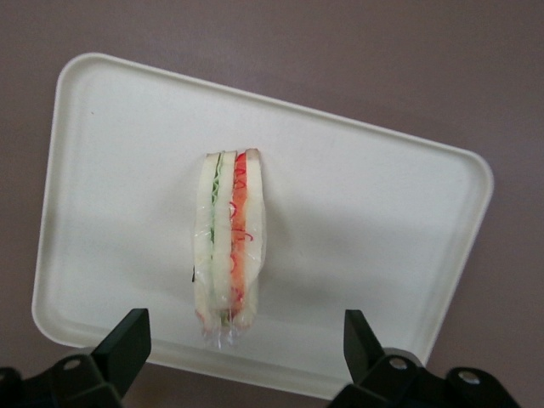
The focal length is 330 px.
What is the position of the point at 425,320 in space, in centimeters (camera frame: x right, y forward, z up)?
(14.9, 32.4, -11.1)

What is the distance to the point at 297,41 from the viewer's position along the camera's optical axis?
0.275 meters

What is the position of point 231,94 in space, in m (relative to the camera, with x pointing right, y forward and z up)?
(-0.037, 0.281, 0.097)

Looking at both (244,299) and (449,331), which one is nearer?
(244,299)

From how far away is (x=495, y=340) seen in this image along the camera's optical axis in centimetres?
33.1

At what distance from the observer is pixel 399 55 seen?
0.278 m

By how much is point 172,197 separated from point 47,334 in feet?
0.591

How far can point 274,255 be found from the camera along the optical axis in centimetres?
30.9

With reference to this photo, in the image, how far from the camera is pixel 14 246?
1.005 feet

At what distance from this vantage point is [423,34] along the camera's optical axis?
0.901 ft

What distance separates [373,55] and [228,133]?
14.0cm

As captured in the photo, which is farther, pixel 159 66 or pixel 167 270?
pixel 167 270

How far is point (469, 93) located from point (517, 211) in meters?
0.119

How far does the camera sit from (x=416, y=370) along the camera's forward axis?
10.1 cm

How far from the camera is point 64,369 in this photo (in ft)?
0.330

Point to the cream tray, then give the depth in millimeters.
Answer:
[357,221], 304 millimeters

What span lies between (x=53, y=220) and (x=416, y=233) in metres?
0.334

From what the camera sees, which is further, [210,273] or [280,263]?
[280,263]

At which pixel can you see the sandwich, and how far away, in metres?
(229, 240), 0.232 metres
